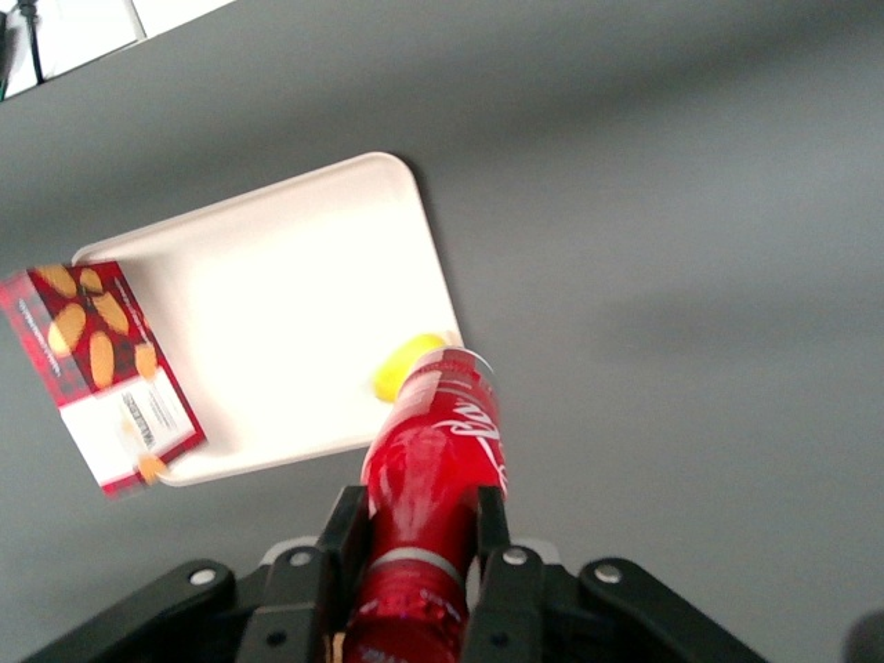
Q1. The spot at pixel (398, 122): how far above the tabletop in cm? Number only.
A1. 0.0

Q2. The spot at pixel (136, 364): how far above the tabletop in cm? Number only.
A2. 3.7

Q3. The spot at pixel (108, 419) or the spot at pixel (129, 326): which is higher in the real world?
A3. spot at pixel (108, 419)

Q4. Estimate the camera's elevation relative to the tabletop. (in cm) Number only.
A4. 48.8

